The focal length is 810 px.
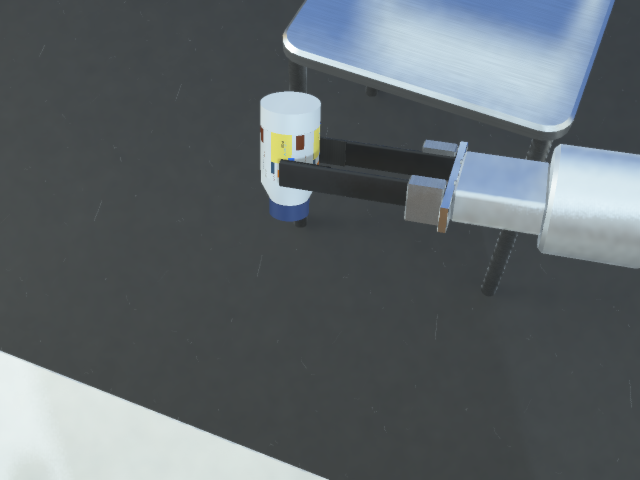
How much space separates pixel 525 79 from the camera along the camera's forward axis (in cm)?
114.6

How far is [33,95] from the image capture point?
174.7cm

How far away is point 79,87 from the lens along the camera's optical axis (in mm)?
1761

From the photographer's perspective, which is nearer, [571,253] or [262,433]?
[571,253]

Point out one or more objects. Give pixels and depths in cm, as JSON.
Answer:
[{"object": "bottle", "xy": [288, 142], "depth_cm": 55.6}]

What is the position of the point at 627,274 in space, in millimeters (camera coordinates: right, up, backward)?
(575, -65, -1506)

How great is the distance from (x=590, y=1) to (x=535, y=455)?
0.72 m

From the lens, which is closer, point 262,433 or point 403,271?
point 262,433

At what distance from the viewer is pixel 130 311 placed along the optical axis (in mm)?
1453

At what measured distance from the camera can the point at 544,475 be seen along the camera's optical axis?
1.29 m

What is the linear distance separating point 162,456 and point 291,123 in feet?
1.05

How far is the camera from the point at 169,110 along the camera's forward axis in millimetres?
1726

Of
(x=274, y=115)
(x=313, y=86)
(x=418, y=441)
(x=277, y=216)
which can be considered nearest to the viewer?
(x=274, y=115)

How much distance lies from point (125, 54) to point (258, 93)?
1.075ft

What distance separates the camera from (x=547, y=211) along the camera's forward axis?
0.52m

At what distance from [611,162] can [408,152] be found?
14.0cm

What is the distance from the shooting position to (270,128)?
1.821 feet

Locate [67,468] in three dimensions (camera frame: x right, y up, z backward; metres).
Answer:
(-0.213, -0.193, -0.681)
